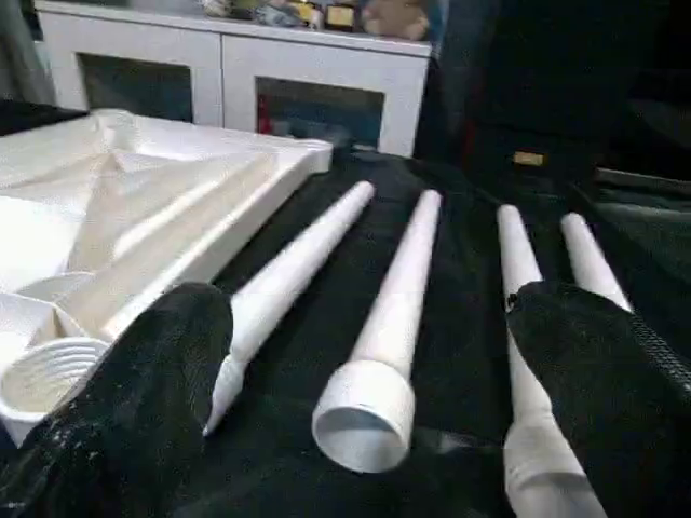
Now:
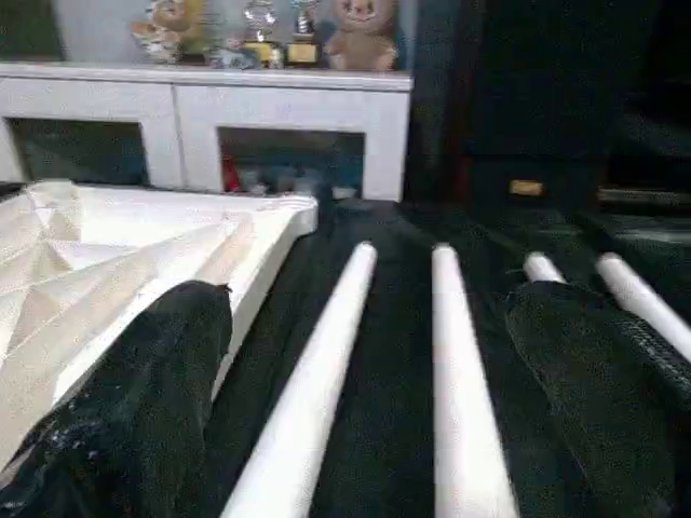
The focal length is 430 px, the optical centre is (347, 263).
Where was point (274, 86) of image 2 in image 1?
[309, 44]
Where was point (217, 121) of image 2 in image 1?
[256, 71]
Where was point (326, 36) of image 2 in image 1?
[365, 2]
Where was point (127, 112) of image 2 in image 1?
[180, 56]
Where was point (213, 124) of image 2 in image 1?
[252, 74]
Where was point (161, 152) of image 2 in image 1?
[205, 95]
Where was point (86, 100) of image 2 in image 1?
[145, 42]
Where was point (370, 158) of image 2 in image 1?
[388, 117]
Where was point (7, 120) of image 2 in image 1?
[76, 55]
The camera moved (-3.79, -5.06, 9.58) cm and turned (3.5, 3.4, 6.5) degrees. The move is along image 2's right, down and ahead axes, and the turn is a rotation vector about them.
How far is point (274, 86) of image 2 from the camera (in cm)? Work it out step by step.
Same point in image 1: (309, 44)
Lens distortion: small
With the camera's turn undone = (309, 44) rotated by (-3.5, -3.4, -6.5) degrees = (262, 81)
Shift in x = 262 - 274 = -12 px
Pixels from centre = 262 - 347 = -85 px
Depth = (focal length · move right - pixels from centre · move ahead) / shift = (430 · (-3.79) - (-85) · 9.58) / (-12) = (-1629.7 - (-814.3)) / (-12) = -815.4 / (-12) = 68.0 cm
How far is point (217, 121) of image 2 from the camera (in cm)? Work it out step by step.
Same point in image 1: (256, 71)
Lens distortion: small
With the camera's turn undone = (256, 71) rotated by (-3.5, -3.4, -6.5) degrees = (212, 112)
Shift in y = 112 - 121 = -9 px, too small to triangulate
Depth by eye ≈ 71.0 cm
